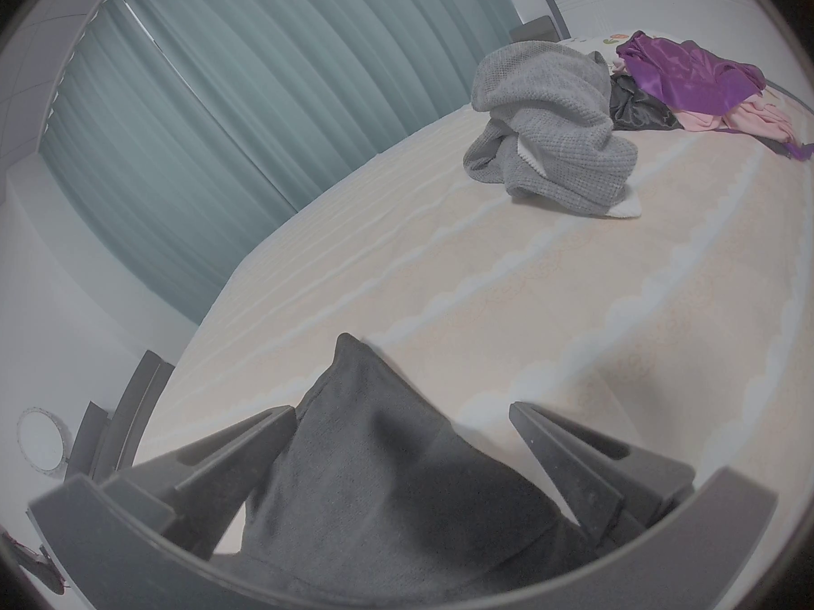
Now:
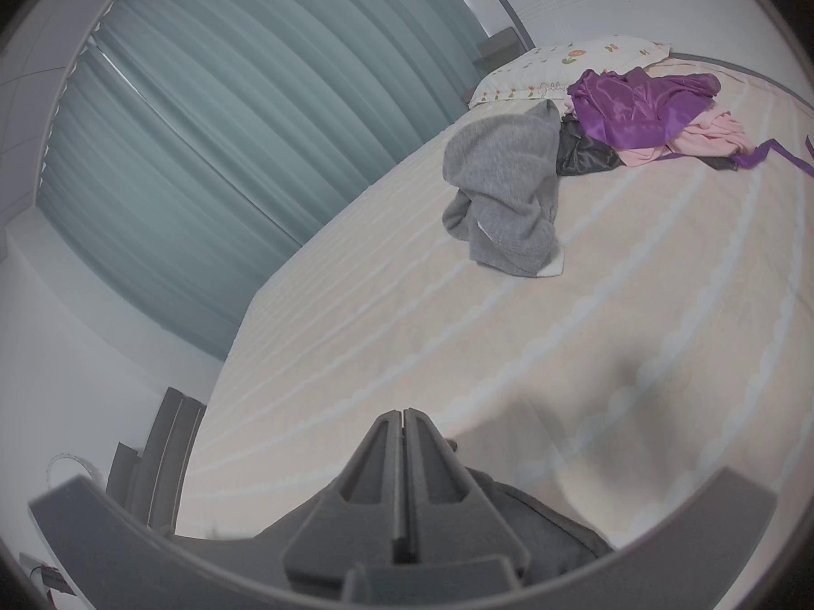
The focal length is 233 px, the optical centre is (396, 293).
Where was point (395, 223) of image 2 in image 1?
[402, 177]
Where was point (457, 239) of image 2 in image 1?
[482, 182]
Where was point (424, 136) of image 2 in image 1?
[443, 112]
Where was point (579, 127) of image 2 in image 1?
[632, 82]
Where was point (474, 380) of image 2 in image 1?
[517, 363]
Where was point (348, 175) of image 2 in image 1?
[358, 146]
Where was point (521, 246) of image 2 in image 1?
[594, 156]
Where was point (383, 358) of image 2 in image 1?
[363, 322]
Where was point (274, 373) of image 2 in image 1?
[234, 337]
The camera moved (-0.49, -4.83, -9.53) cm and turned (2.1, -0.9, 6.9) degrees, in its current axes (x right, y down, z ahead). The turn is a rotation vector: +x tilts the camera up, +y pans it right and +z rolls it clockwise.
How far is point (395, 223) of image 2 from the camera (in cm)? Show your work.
In image 1: (402, 177)
Lens distortion: too large to triangulate
Estimated depth ≈ 53.2 cm
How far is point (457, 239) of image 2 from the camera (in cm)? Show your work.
In image 1: (482, 182)
Lens distortion: too large to triangulate
Estimated depth ≈ 34.2 cm
